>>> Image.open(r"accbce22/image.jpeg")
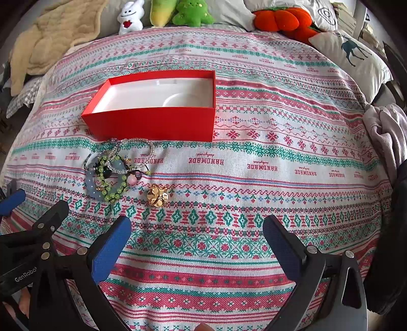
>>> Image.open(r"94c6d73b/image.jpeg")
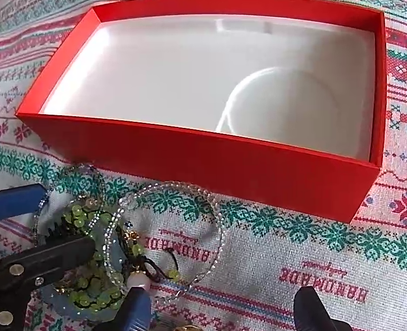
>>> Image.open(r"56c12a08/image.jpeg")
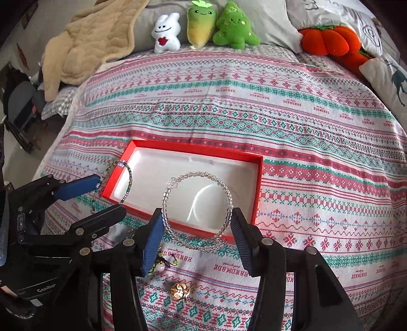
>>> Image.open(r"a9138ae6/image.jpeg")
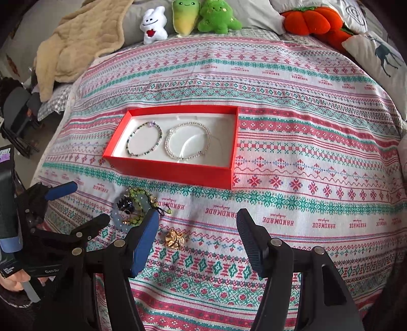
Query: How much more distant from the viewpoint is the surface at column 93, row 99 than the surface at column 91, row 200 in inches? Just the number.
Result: 5
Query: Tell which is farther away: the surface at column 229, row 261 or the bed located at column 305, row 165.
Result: bed located at column 305, row 165
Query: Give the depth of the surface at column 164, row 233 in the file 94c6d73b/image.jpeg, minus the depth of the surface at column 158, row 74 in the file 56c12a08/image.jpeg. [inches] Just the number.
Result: -8
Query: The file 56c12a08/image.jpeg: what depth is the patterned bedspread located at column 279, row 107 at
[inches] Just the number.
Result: 10
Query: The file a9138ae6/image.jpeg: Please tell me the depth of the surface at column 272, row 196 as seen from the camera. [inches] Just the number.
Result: 7
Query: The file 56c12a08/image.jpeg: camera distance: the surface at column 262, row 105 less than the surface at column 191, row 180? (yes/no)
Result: No
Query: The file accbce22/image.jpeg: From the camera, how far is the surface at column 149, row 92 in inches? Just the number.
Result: 8
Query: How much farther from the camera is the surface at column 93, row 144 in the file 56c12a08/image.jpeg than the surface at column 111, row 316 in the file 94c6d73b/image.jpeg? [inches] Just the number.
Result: 6
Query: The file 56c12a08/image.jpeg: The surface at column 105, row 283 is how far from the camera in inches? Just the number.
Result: 6
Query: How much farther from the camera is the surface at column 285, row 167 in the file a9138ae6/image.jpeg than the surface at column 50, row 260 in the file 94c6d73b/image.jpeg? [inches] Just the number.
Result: 2
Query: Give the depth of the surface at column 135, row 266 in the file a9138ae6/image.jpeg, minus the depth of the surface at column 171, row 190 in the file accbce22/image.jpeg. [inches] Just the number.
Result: -5
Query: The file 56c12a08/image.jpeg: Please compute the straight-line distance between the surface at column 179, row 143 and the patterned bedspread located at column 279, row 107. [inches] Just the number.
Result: 9
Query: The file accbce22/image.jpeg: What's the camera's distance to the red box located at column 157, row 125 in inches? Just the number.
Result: 7
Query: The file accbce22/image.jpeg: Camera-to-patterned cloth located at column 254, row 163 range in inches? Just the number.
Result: 7
